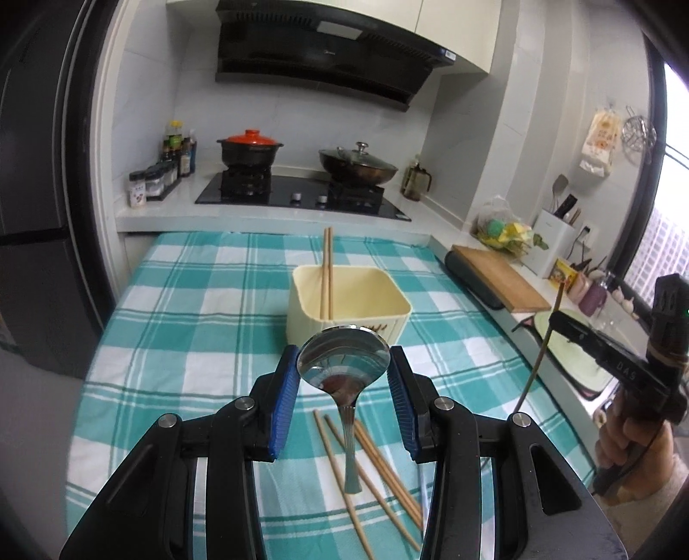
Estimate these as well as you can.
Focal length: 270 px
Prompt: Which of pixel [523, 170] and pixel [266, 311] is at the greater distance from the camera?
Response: pixel [523, 170]

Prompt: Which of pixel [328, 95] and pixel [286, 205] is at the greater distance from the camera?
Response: pixel [328, 95]

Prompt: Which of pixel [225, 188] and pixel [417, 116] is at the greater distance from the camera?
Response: pixel [417, 116]

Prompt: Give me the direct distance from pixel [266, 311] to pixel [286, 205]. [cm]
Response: 43.7cm

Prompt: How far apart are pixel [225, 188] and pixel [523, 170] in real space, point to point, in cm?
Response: 117.5cm

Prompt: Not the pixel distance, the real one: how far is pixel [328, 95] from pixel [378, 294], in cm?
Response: 104.0cm

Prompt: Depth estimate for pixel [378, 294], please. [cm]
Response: 45.6cm

